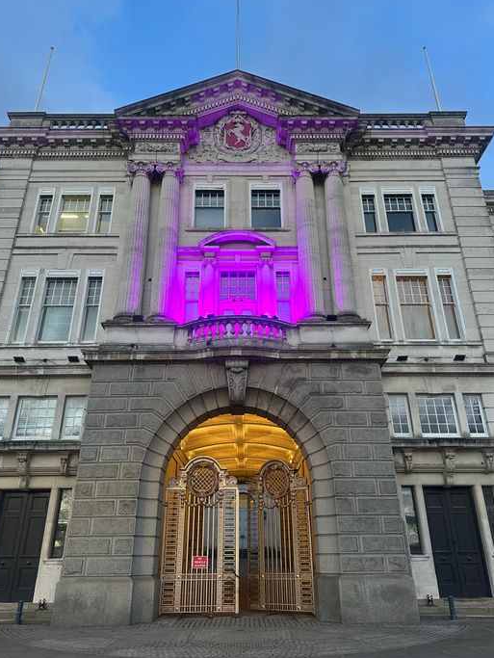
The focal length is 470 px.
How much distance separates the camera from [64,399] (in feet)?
60.8

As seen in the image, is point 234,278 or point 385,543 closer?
point 385,543

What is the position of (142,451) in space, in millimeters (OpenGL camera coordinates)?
(-3512, -4089, -15873)

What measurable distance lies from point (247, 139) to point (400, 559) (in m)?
19.1

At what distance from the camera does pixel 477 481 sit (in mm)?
17346

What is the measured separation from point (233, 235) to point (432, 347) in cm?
965

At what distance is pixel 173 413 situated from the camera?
54.3 ft

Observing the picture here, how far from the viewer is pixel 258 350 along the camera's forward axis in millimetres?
16504

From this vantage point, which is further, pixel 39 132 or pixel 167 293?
pixel 39 132

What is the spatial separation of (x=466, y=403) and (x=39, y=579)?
16.9 metres

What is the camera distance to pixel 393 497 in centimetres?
1519

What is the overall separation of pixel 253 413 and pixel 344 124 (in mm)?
14270

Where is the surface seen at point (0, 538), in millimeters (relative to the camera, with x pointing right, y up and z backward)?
(-8835, -7487, -17064)

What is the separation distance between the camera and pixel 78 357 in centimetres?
1904

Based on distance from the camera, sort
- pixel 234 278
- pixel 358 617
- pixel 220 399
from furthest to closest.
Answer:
1. pixel 234 278
2. pixel 220 399
3. pixel 358 617

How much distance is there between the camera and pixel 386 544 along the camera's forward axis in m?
14.7

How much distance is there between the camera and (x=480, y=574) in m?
16.5

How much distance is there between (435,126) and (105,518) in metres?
22.5

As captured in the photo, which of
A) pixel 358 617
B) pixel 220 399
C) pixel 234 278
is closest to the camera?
pixel 358 617

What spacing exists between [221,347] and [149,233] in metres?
7.36

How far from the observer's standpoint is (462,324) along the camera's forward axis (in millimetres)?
19887

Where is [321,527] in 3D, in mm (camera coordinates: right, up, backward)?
(2398, -6412, -15318)

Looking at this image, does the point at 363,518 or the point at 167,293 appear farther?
the point at 167,293
